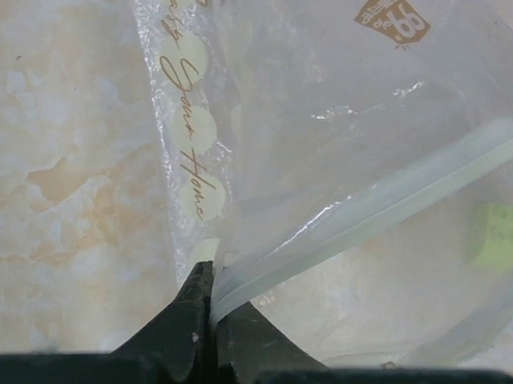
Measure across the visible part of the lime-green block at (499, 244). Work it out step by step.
True size: about 4.8 cm
Endpoints: (496, 269), (504, 205)
Apparent size = sqrt((504 - 496)^2 + (269 - 205)^2) = 64 px
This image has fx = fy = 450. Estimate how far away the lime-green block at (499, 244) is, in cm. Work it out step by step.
Distance from the camera = focal length * true size / apparent size = 450 * 4.8 / 64 = 33.8 cm
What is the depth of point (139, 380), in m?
0.034
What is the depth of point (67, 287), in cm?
31.4
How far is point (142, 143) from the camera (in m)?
0.331
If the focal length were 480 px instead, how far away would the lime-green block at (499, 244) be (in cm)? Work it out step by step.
Distance from the camera = focal length * true size / apparent size = 480 * 4.8 / 64 = 36.0 cm
